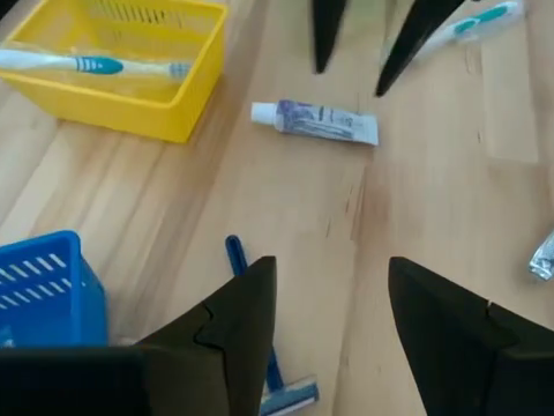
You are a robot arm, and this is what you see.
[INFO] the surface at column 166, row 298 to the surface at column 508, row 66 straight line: 351 mm
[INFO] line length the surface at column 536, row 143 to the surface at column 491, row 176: 54 mm
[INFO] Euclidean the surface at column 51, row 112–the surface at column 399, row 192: 289 mm
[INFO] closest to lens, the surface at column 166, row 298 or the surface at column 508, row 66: The surface at column 166, row 298
